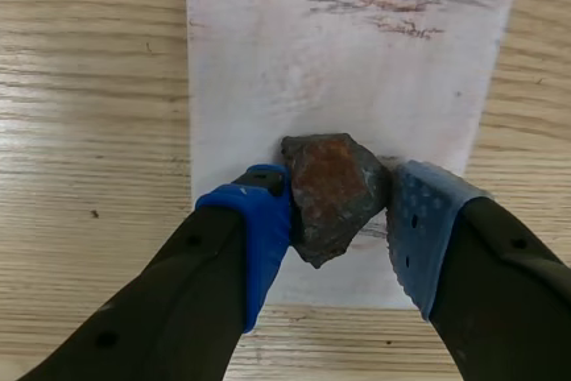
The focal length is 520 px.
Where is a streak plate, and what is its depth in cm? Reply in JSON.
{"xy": [264, 32], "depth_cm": 10.2}
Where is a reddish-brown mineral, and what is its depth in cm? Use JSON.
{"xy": [327, 187], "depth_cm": 12.6}
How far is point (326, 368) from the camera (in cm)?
17.3
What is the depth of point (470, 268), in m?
0.10
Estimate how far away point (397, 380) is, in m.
0.18
